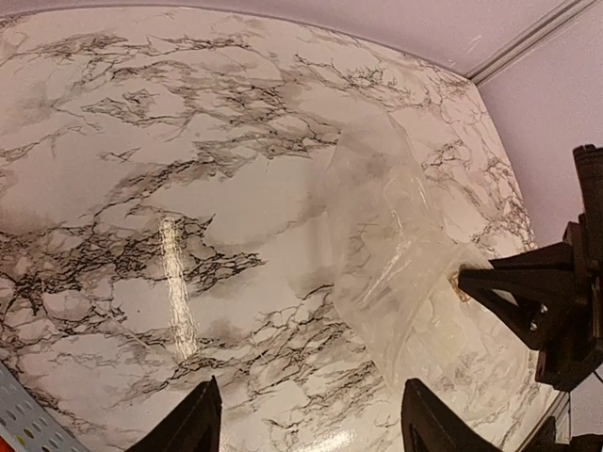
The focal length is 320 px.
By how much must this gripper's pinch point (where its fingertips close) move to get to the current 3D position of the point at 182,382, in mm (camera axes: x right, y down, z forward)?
(-94, 59, 114)

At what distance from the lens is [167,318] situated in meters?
0.217

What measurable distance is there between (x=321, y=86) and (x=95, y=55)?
0.860 feet

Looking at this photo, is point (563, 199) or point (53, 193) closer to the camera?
point (53, 193)

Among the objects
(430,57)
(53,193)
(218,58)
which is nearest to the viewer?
(53,193)

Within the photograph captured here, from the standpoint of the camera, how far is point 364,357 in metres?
0.281

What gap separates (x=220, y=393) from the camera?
217 millimetres

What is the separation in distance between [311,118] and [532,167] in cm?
50.9

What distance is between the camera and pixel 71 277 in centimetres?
19.1

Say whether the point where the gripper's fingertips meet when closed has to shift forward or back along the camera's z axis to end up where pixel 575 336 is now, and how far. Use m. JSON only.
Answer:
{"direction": "forward", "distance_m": 0.038}

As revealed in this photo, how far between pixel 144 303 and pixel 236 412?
4.34 inches

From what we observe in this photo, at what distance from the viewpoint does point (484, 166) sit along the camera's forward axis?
1.611 ft

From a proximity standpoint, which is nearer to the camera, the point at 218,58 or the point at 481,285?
the point at 481,285

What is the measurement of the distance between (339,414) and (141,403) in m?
0.168

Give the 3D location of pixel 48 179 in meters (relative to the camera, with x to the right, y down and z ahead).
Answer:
(-0.211, -0.043, 0.198)

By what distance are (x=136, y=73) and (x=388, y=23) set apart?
1.327ft

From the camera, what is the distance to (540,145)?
519 mm

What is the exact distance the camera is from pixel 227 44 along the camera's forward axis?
315 mm

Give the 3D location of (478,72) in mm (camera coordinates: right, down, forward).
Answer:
(391, -364, 593)

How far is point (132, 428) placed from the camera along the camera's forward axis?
179 mm

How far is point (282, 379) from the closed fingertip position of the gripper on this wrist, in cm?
16.5

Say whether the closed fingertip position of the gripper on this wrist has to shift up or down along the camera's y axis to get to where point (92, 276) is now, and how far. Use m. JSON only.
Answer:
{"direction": "up", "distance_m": 0.020}

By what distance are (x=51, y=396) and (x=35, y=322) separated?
56 mm

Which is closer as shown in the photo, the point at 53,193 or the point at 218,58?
the point at 53,193

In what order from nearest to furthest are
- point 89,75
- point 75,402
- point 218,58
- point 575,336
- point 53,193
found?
point 575,336
point 75,402
point 53,193
point 89,75
point 218,58

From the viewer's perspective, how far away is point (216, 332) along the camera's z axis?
23.0 centimetres

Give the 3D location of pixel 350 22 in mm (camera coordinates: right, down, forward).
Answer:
(70, -335, 428)
